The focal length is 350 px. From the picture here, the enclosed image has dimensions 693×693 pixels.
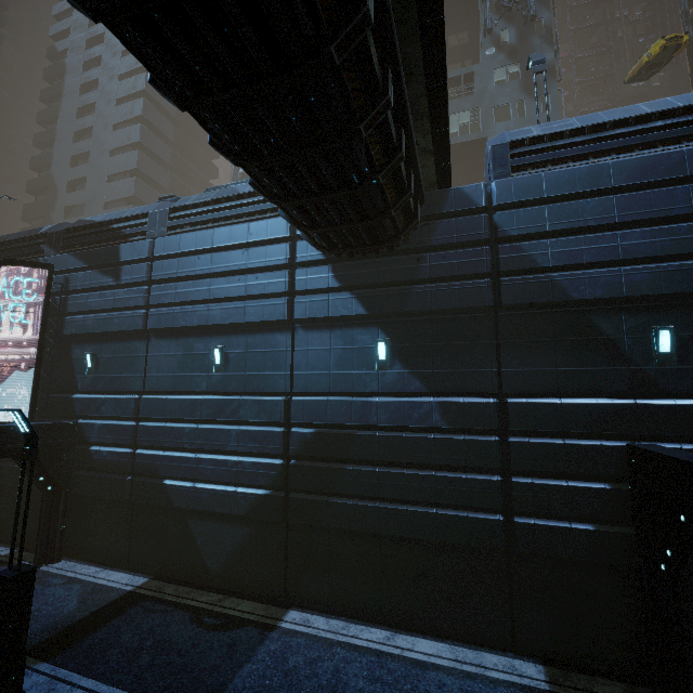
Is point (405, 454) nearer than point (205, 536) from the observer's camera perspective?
Yes

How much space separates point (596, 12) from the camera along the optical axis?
1861 inches

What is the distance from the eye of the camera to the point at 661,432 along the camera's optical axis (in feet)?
25.1

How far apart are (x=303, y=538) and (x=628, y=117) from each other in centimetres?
1452

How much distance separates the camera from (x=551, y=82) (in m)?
23.5

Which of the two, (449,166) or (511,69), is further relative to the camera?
(511,69)

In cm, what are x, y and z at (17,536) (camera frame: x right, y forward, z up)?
(-1294, 1364, -748)

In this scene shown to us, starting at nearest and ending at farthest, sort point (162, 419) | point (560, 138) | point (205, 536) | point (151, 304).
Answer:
point (560, 138) → point (205, 536) → point (162, 419) → point (151, 304)

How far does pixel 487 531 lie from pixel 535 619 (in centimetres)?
214

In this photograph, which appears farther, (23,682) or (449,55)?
(449,55)

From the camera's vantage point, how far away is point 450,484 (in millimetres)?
8844

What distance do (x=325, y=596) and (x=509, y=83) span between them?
1249 inches

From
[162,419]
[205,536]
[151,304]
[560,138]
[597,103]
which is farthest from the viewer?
[597,103]

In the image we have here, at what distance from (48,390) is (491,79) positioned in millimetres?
32401

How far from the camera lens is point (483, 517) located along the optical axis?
8523mm

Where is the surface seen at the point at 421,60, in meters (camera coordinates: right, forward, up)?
(1.39, 6.38, 5.27)

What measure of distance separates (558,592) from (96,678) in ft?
33.8

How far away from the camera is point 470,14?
30.3 meters

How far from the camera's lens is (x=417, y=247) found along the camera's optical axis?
10000 mm

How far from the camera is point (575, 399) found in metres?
8.32

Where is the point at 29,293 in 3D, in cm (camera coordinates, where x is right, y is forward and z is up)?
(-1385, 1515, 230)

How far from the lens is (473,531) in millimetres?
8539

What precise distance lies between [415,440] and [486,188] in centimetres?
721
